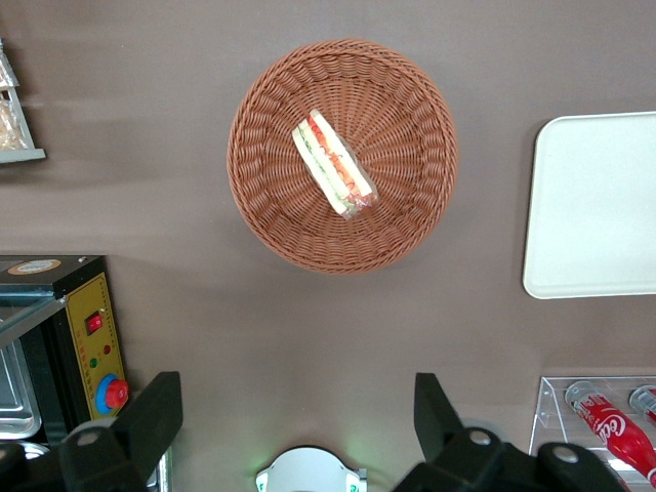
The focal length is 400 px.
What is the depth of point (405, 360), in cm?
65.4
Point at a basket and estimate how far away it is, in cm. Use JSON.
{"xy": [278, 215], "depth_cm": 56.4}
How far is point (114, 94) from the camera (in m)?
0.54
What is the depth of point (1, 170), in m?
0.57
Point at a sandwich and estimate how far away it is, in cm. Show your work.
Pixel: (335, 167)
Endpoints: (313, 176), (350, 151)
Apparent size = √((350 − 313)² + (176 − 151)²) = 45 px
Physical size ≈ 5.2 cm
Distance = focal length × physical size / apparent size = 400 × 5.2 / 45 = 46.2 cm
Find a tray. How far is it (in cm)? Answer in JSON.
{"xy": [595, 205], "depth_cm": 56.8}
